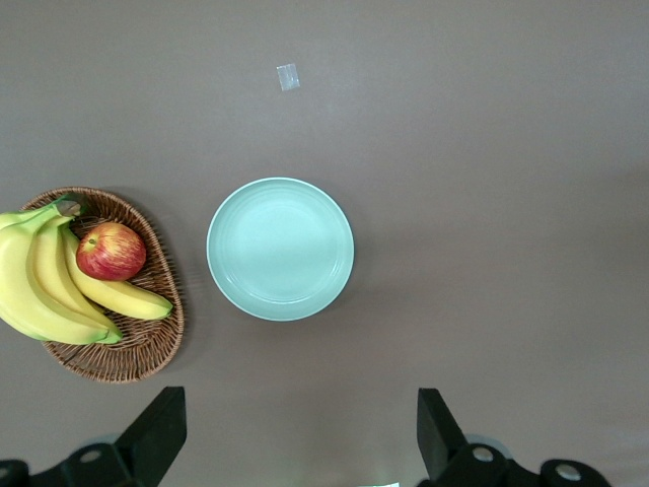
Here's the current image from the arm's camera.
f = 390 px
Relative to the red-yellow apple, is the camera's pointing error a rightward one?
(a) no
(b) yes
b
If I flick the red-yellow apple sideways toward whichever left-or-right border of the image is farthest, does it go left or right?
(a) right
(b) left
a
